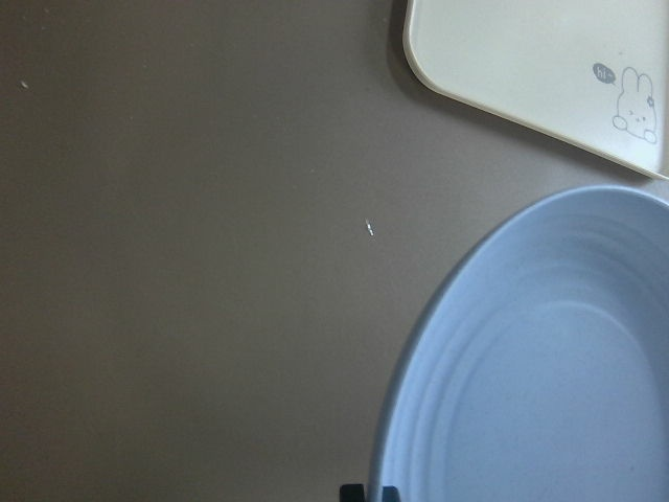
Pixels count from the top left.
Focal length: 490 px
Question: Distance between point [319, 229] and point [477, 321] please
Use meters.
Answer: 0.137 meters.

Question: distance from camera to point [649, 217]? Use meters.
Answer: 0.201 meters.

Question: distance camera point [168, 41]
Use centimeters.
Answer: 27.0 centimeters.

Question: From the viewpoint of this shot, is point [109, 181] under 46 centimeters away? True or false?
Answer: True.

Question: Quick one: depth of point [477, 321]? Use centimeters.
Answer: 18.4 centimeters.

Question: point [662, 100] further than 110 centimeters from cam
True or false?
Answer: False.

